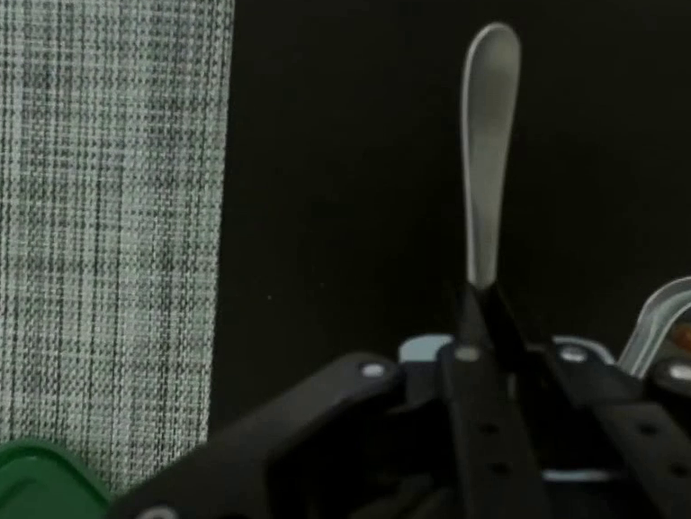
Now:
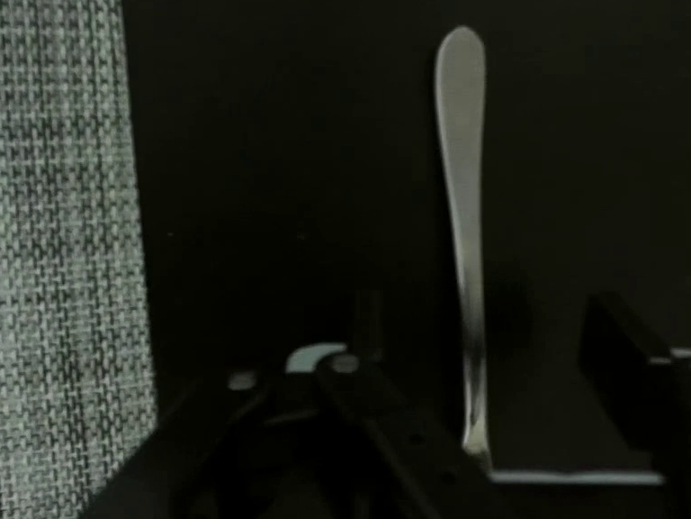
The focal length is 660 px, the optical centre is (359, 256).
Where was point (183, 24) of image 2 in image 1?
[266, 44]
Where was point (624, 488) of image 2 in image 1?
on the gripper
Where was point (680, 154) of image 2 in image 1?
[650, 179]
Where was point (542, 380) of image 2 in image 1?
on the gripper
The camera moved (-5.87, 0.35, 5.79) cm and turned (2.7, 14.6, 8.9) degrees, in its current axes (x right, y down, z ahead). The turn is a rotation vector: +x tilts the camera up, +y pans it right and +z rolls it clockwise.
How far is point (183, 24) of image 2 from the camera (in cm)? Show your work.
Match in image 1: (266, 44)
Lens distortion: small
Corrected for the turn = (266, 44) rotated by (-2.7, -14.6, -8.9) degrees = (55, 94)
Parallax in x = 55 - 183 = -128 px
Pixels from centre = 55 - 359 = -304 px
Depth = (focal length · move right - pixels from centre · move ahead) / parallax = (660 · (-5.87) - (-304) · 5.79) / (-128) = (-3874.2 - (-1760.16)) / (-128) = -2114.04 / (-128) = 16.5 cm
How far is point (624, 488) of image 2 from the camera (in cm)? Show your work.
Match in image 1: it moves with the camera, so can't triangulate
Depth ≈ 9.1 cm
